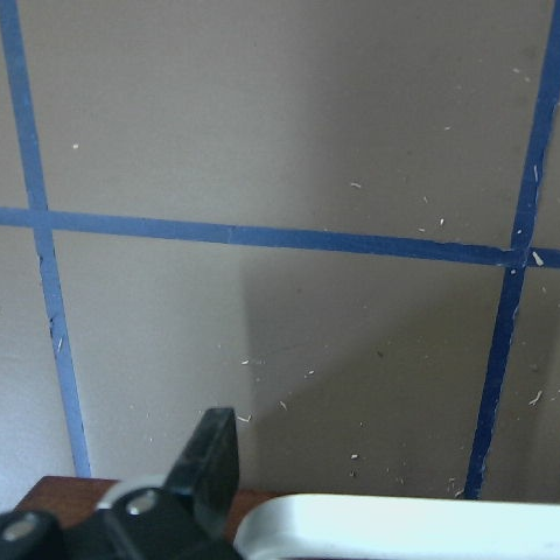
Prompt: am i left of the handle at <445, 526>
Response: Yep.

